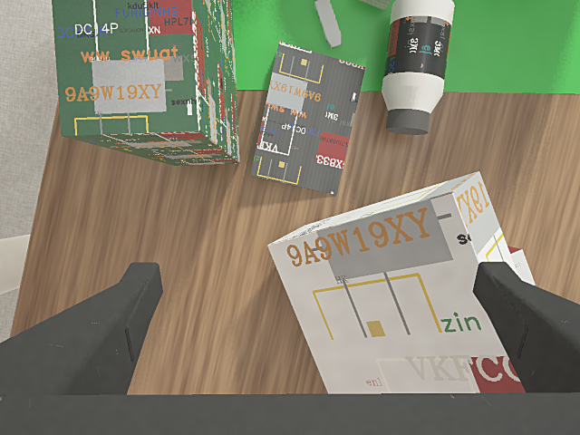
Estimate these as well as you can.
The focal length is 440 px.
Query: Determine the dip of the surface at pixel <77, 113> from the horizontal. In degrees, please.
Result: 0°
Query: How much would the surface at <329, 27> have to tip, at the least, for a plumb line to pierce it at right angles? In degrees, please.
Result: 1°
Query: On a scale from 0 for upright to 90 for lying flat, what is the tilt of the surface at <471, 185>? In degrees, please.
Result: 43°
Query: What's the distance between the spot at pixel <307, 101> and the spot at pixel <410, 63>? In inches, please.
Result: 3.1 inches
